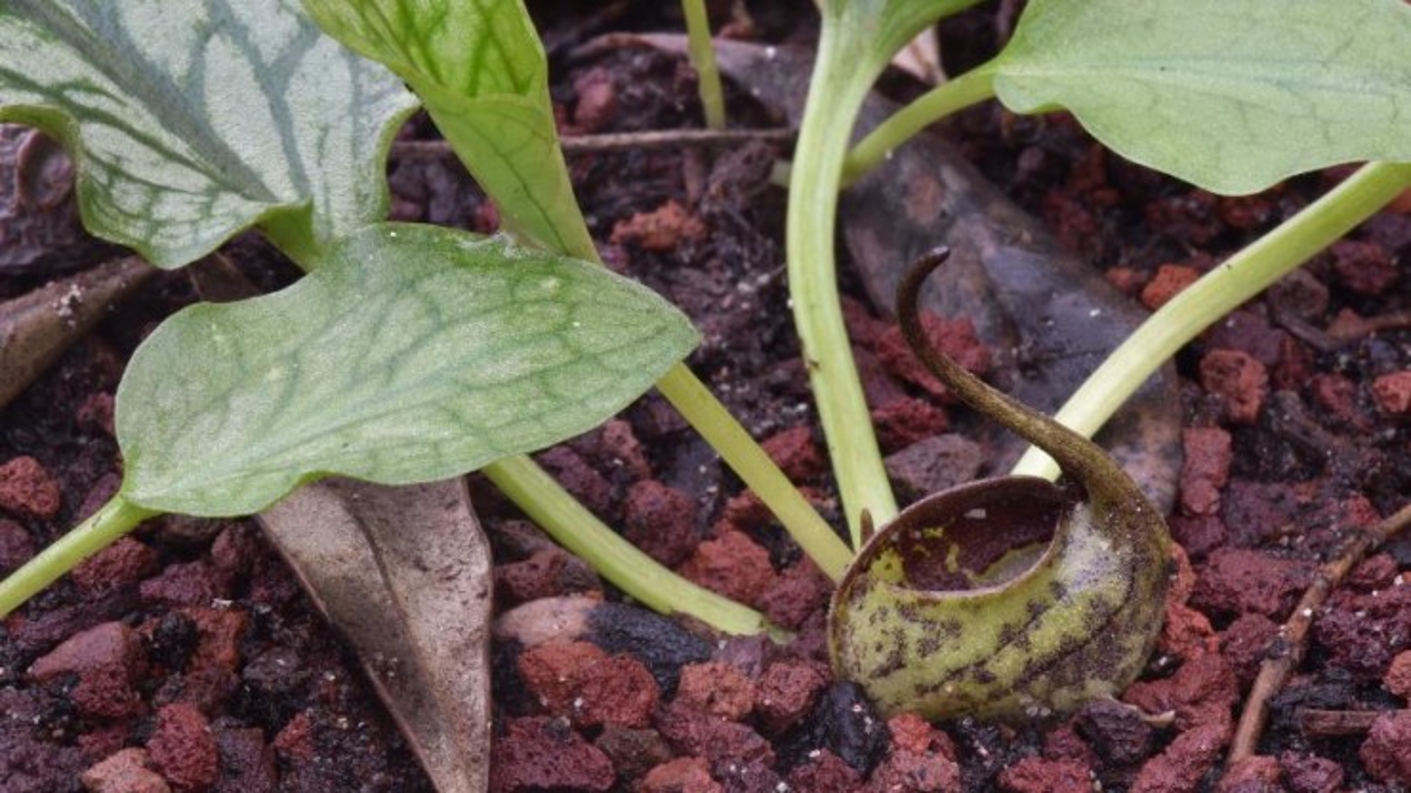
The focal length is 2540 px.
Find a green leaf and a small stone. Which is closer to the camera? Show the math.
Green leaf: at (386, 372), depth ~ 16.2 cm
Small stone: at (1249, 584), depth ~ 18.6 cm
Compare the depths: 16.2 < 18.6
Closer to the camera: green leaf
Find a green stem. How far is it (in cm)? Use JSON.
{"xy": [820, 275], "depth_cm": 19.4}
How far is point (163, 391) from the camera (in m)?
0.166
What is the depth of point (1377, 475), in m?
0.196
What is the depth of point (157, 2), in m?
0.184
